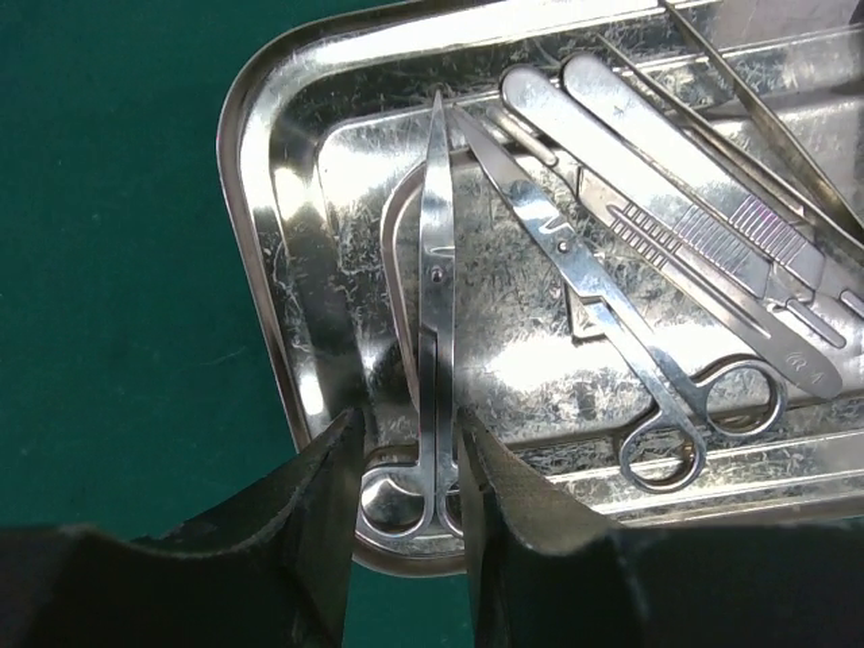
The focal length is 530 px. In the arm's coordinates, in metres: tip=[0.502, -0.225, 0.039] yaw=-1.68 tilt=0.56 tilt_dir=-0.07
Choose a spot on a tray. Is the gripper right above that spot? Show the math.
Tray: at (263, 270)
Spot straight below the gripper: (414, 395)
Gap right in the image ≈ -0.043 m
Gap up in the image ≈ 0.038 m
Image right, in the arm's axes = (cos(yaw), sin(yaw)) = (cos(-1.68), sin(-1.68)) = (-0.109, -0.994)
Image up, in the arm's axes = (-sin(yaw), cos(yaw)) = (0.994, -0.109)
Move = gap right * image right + gap up * image up = -0.043 * (-0.109, -0.994) + 0.038 * (0.994, -0.109) = (0.042, 0.039) m
New position = tip + move = (0.502, -0.225) + (0.042, 0.039) = (0.544, -0.186) m
Distance to move = sqrt(0.042^2 + 0.039^2) = 0.057 m
Lined up (within 0.02 m)? 0.057 >= 0.02, so no
